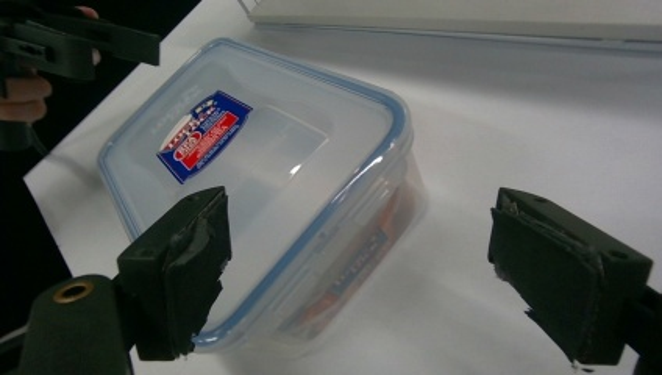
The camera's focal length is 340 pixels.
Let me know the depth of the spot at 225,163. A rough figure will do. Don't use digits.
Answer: one hundred fifty-six millimetres
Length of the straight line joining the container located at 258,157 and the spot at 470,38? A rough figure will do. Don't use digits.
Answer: one hundred seventy-two millimetres
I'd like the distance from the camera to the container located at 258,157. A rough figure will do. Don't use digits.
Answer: one hundred forty-nine millimetres
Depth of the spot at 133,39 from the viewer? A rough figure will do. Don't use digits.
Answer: two hundred sixty-three millimetres
